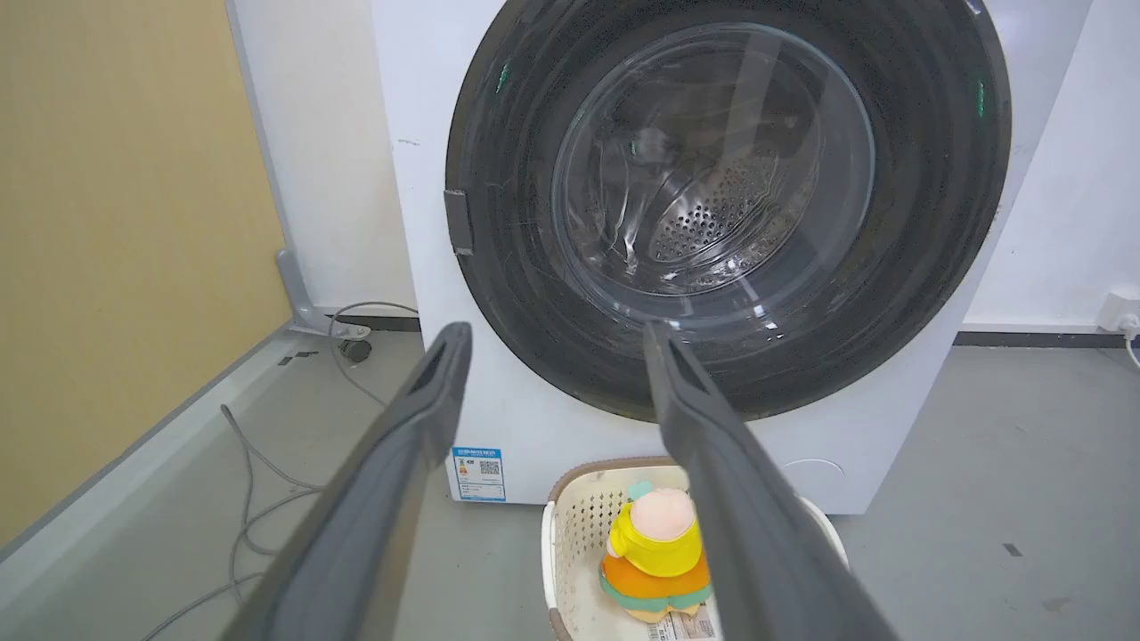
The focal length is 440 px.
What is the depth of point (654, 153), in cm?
44.0
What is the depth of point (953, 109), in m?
0.34
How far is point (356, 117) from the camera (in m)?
0.90
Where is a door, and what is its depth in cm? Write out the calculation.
Location: (934, 223)
Edges: (447, 210), (996, 210)
Span in the image = 996 - 447 = 549 px
Actual span ~ 48.7 cm
Depth = focal length * actual span / span in the image = 440 * 48.7 / 549 = 39.0 cm
